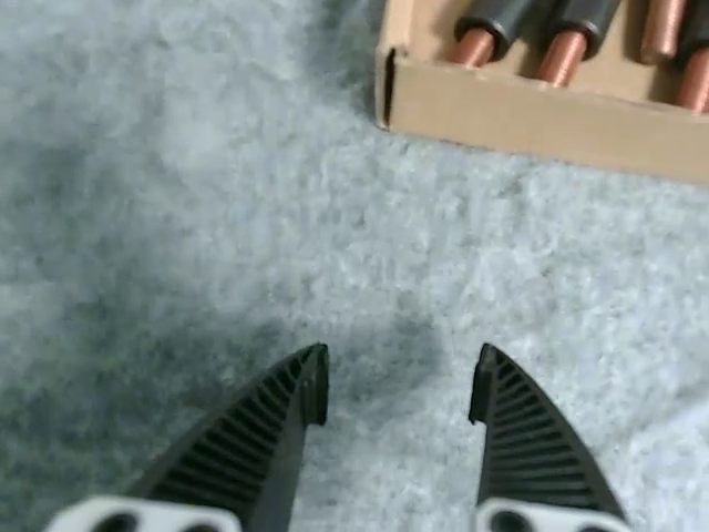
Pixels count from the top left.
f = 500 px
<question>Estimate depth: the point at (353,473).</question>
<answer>From the look of it, the point at (353,473) is 129mm from the camera.</answer>
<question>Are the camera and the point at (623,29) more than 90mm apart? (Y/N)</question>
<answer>Y</answer>
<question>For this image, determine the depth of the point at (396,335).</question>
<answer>The z-distance from the camera to the point at (396,335) is 135mm.</answer>
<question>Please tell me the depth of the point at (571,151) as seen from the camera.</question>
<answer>Measured from the camera, the point at (571,151) is 139mm away.</answer>
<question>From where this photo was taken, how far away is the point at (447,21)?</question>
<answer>Along the camera's viewing axis, the point at (447,21) is 153mm out.</answer>
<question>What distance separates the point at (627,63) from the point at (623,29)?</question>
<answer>The point at (627,63) and the point at (623,29) sit about 12mm from each other.</answer>
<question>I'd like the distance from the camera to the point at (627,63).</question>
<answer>The point at (627,63) appears at a camera distance of 151mm.</answer>
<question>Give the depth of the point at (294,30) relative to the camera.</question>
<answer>The distance between the lens and the point at (294,30) is 152mm.</answer>
